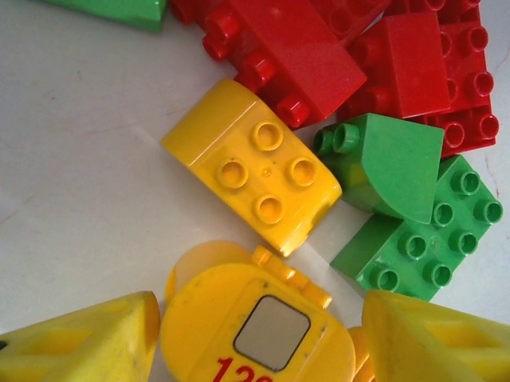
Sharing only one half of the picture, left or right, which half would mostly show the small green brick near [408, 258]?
right
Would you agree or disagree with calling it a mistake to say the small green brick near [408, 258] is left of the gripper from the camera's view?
agree
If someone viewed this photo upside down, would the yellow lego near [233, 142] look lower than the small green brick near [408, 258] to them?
yes
